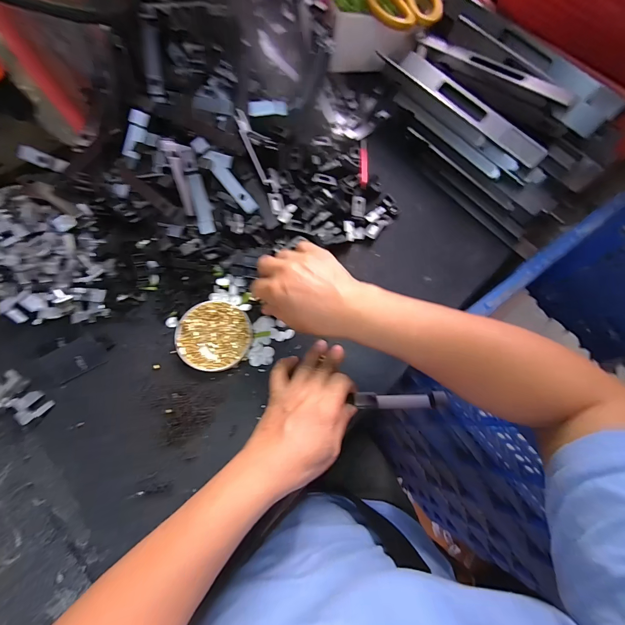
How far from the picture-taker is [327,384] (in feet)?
0.929

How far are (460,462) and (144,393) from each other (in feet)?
1.661

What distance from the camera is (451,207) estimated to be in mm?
432

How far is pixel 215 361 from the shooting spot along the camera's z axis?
339mm

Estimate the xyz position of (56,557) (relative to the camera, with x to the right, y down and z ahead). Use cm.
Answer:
(-22.2, 21.2, 27.8)

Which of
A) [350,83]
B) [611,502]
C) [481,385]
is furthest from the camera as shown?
[350,83]

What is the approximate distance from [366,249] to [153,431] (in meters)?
0.310

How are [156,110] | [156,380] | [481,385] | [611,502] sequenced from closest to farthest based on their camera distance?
[611,502] < [481,385] < [156,380] < [156,110]

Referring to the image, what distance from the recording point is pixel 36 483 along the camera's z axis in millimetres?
297

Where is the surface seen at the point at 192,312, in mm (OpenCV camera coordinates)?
(-132, 0, 351)

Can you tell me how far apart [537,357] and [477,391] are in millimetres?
50

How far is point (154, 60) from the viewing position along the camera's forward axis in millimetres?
370

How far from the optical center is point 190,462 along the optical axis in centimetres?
30.9

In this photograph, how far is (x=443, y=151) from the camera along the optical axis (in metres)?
0.426

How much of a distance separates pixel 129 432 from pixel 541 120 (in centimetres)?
58.3

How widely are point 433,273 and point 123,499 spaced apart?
406mm

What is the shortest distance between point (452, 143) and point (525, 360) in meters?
0.310

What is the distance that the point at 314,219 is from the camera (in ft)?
1.262

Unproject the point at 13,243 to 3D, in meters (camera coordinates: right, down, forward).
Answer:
(-0.320, -0.074, 0.344)

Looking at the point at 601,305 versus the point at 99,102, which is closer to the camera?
the point at 99,102

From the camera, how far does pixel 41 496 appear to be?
29.4cm

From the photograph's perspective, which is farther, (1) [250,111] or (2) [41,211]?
(1) [250,111]

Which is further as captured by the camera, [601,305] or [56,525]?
[601,305]
